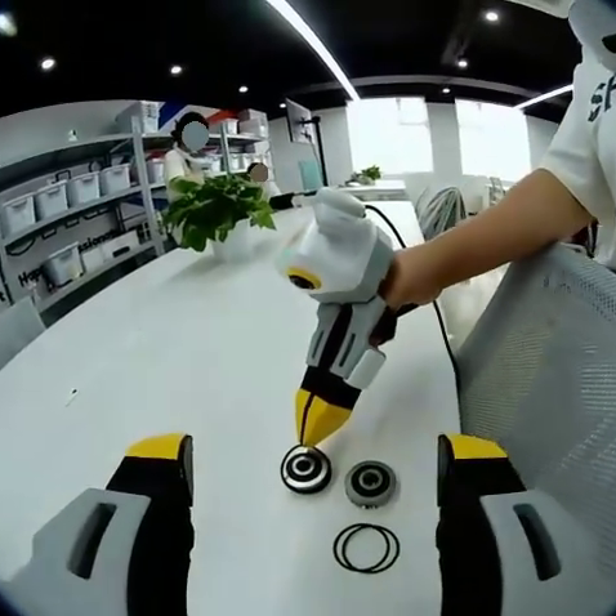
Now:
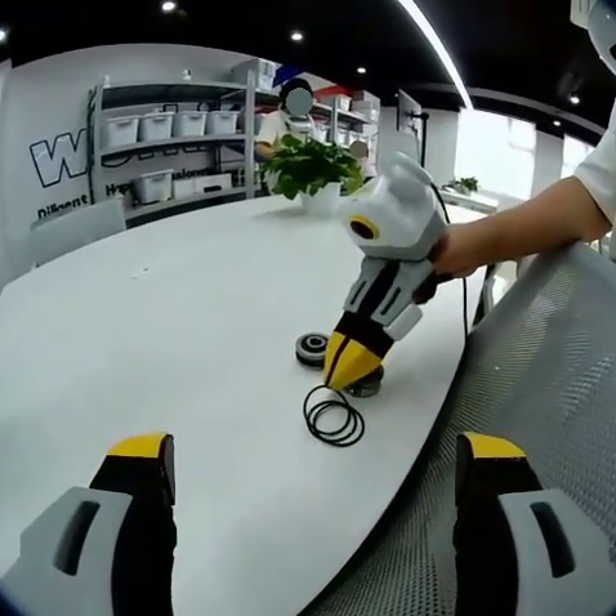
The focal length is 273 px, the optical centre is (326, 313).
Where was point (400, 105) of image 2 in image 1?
[289, 115]
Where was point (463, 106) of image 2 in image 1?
[349, 99]
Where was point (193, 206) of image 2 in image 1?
[108, 279]
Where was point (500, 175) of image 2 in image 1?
[399, 155]
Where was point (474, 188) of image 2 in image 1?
[378, 176]
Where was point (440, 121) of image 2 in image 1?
[330, 120]
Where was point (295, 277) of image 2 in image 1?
[239, 359]
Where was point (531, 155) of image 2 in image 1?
[425, 127]
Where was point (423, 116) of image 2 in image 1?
[314, 120]
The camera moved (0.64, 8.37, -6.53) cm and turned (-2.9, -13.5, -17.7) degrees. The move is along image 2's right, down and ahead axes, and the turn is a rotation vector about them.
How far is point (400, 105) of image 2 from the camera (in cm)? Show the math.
Match in image 1: (289, 115)
Lens distortion: too large to triangulate
Estimated depth ≈ 158.1 cm
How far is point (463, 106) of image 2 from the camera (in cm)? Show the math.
Match in image 1: (349, 99)
Lens distortion: too large to triangulate
Estimated depth ≈ 384.1 cm
